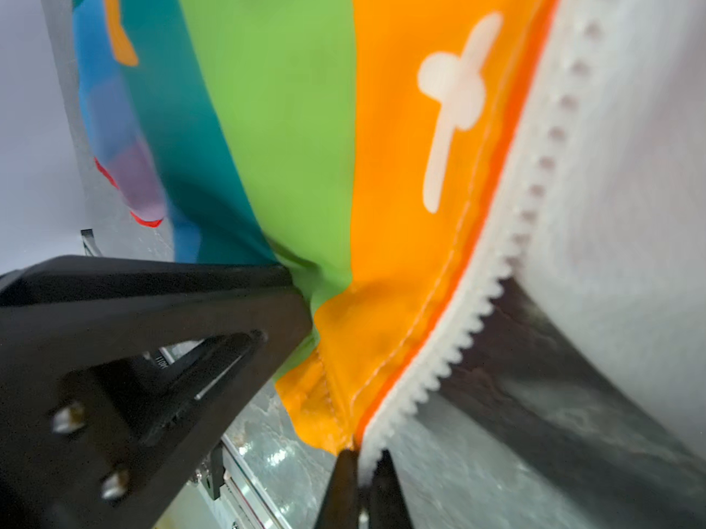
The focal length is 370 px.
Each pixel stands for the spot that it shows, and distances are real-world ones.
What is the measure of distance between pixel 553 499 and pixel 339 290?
0.239ft

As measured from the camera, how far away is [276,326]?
0.11 metres

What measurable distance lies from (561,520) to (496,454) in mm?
19

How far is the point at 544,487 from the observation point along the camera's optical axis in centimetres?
9.2

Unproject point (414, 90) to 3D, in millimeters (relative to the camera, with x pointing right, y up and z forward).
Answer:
(11, 29, 64)

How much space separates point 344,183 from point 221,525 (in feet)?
1.25

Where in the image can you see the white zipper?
(484, 297)

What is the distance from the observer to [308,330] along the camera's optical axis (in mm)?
114

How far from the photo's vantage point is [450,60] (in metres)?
0.06

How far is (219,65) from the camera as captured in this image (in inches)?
3.82

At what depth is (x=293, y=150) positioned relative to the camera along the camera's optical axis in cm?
9.0

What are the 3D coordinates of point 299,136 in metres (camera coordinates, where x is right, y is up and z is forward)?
(-0.013, 0.028, 0.087)

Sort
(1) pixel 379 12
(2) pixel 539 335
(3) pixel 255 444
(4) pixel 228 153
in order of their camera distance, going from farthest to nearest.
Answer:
1. (3) pixel 255 444
2. (4) pixel 228 153
3. (2) pixel 539 335
4. (1) pixel 379 12

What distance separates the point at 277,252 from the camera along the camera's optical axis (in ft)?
0.38

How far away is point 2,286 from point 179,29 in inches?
3.12

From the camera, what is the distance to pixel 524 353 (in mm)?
87

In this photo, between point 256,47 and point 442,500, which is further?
point 442,500

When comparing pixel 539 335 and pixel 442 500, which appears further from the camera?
pixel 442 500
